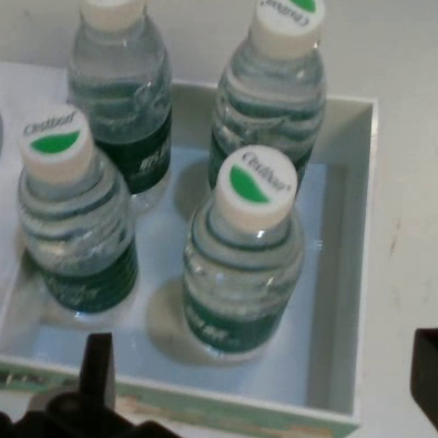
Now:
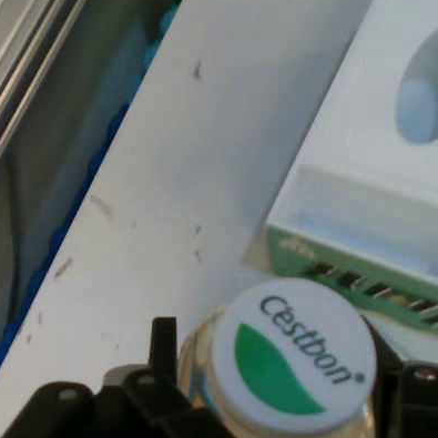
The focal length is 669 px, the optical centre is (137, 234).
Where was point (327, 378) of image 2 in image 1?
out of view
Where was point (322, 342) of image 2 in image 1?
out of view
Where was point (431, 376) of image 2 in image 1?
on the gripper
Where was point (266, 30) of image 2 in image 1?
out of view
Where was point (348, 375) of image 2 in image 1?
out of view
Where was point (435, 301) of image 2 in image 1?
out of view
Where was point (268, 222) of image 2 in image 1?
out of view
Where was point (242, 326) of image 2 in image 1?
out of view
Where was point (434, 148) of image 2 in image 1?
out of view
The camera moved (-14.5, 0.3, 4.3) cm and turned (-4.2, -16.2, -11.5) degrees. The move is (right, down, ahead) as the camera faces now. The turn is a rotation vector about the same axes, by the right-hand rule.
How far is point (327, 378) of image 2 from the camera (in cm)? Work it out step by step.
In image 1: out of view, so can't triangulate
Depth by eye ≈ 14.4 cm
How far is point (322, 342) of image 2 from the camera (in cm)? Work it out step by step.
In image 1: out of view, so can't triangulate
Depth by eye ≈ 15.0 cm
